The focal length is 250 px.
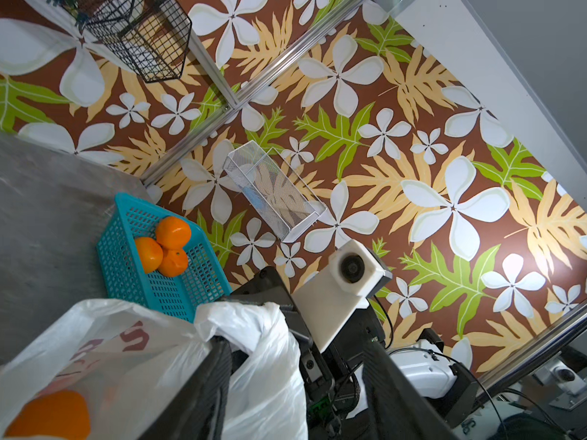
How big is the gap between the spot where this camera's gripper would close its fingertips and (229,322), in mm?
47

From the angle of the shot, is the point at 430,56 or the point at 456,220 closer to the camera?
the point at 456,220

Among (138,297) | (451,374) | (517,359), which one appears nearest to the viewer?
(451,374)

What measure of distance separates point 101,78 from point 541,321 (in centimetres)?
116.1

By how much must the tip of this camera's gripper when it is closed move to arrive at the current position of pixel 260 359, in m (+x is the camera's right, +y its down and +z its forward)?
(-0.019, 0.023, 0.041)

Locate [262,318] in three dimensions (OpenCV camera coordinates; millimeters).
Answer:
(-18, 54, 145)

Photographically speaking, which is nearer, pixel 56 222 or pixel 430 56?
pixel 56 222

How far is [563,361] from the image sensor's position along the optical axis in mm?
603

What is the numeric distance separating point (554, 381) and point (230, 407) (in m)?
0.836

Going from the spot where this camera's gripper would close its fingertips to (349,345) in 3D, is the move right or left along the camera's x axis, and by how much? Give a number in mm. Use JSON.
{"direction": "right", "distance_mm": 56}

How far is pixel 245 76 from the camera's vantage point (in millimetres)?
778

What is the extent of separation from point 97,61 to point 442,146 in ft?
2.789

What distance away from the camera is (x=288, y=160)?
77.7cm

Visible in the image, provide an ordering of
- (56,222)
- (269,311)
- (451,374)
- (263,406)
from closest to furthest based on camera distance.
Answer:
1. (263,406)
2. (269,311)
3. (451,374)
4. (56,222)

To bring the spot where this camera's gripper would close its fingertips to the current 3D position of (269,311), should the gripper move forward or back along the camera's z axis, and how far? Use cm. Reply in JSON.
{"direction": "forward", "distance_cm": 5.7}

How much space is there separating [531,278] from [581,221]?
0.611 feet

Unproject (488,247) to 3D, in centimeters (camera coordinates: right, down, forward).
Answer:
(52.0, 6.8, 65.0)

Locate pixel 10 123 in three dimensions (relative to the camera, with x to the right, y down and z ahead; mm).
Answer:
(-558, -179, 490)

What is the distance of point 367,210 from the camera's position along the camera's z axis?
71.5 centimetres

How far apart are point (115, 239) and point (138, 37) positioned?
37.7cm

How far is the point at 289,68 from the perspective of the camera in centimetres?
82.1

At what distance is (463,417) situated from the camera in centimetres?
38.1

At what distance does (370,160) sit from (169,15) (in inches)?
22.57

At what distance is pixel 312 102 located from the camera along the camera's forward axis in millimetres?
788

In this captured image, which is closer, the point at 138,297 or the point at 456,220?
the point at 138,297

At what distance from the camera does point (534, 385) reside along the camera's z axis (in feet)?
1.939

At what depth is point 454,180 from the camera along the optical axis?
2.234 feet
